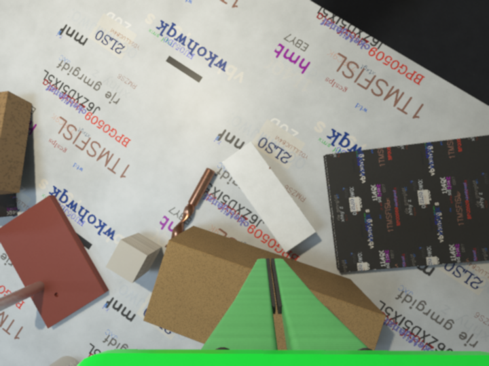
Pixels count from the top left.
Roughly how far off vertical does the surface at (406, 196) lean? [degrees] 90
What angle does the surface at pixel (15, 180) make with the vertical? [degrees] 0
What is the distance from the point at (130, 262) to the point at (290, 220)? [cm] 18
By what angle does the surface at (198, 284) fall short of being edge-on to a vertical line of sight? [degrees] 90
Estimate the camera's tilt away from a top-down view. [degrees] 4
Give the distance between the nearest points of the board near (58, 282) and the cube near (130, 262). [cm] 4
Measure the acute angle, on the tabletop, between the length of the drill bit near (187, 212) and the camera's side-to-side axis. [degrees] 61
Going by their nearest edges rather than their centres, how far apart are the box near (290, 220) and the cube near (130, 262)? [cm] 12
